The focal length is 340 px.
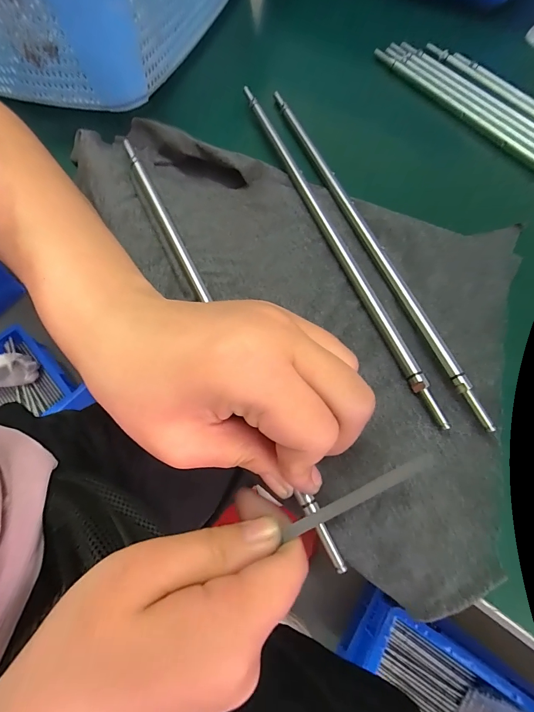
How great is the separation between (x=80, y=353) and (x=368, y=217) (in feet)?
0.563

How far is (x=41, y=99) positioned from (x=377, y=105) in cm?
34.8

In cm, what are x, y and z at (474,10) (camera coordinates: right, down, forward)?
(19.8, -32.9, 32.4)

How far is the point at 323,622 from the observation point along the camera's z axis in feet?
2.035

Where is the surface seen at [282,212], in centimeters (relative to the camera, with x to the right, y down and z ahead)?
(1.0, -9.0, 21.3)

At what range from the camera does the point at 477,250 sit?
7.45 inches

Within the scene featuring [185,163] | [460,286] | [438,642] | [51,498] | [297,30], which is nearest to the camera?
[460,286]

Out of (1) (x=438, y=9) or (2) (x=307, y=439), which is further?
(1) (x=438, y=9)

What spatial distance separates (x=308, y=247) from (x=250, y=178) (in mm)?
61

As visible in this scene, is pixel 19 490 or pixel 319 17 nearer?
pixel 19 490

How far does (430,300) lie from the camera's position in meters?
0.186

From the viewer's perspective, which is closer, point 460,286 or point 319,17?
point 460,286

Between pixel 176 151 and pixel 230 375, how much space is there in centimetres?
19.5

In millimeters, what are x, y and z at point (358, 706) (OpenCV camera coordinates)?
(82, 311, 301)

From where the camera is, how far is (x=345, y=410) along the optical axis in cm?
11.8

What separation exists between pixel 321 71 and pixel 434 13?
0.443ft

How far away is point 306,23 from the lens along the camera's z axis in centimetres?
40.3

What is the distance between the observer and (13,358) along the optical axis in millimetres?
844

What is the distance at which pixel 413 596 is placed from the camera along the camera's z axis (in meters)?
0.133

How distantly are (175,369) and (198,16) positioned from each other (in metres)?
0.353

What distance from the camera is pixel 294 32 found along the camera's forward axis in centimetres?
41.7

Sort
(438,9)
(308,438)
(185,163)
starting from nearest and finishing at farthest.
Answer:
(308,438) < (185,163) < (438,9)

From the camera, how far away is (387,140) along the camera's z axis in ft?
1.479
